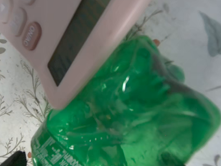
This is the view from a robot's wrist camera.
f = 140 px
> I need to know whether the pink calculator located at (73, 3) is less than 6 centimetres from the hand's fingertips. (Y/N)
N
